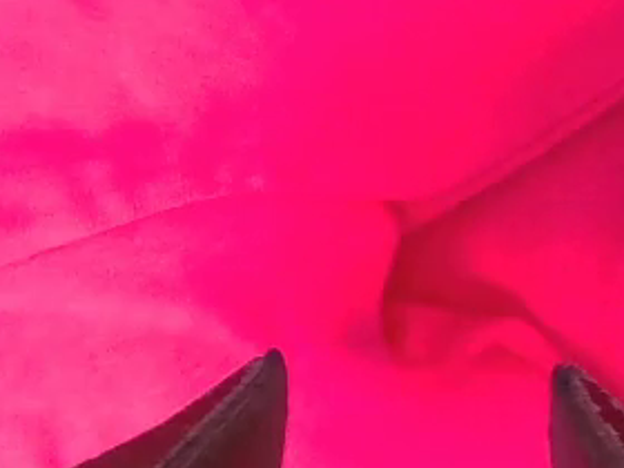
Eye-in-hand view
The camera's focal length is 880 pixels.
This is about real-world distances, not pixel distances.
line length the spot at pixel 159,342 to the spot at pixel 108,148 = 0.044 metres
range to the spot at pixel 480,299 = 0.177 metres
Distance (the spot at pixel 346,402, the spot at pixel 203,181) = 0.056 metres
